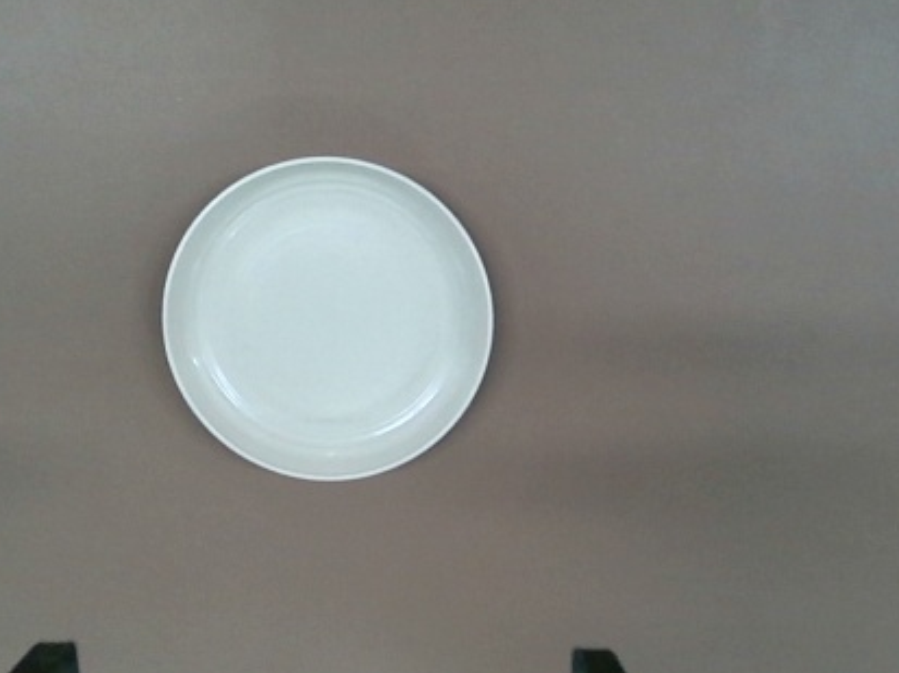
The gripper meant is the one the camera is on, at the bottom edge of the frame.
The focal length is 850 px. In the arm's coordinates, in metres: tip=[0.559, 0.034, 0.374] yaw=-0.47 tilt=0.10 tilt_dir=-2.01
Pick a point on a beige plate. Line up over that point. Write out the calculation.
Beige plate: pixel (327, 321)
Where the gripper would land: (362, 326)
Gap right in the picture ≈ -0.022 m
Gap up in the picture ≈ 0.003 m
Picture right, in the arm's axes = (cos(yaw), sin(yaw)) = (cos(-0.47), sin(-0.47)) = (0.892, -0.453)
Picture up, in the arm's axes = (-sin(yaw), cos(yaw)) = (0.453, 0.892)
Move = gap right × picture right + gap up × picture up = -0.022 × (0.892, -0.453) + 0.003 × (0.453, 0.892) = (-0.018, 0.013) m
Goal = tip + move = (0.559, 0.034) + (-0.018, 0.013) = (0.541, 0.047) m
Length of the move = √((-0.018)² + 0.013²) = 0.022 m
Lined up to begin with (within 0.02 m)? 0.022 ≥ 0.02, so no
